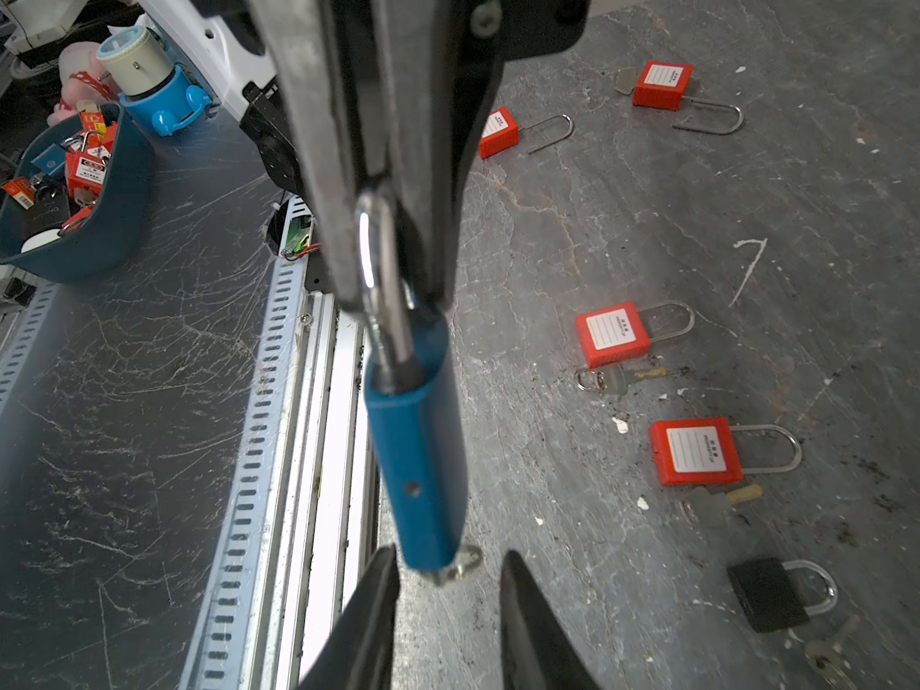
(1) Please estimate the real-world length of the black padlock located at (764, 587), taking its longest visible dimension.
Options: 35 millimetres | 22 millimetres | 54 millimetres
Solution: 54 millimetres
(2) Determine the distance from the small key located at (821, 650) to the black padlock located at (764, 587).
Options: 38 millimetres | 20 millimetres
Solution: 38 millimetres
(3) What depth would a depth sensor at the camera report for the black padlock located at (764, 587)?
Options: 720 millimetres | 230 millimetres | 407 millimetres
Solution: 230 millimetres
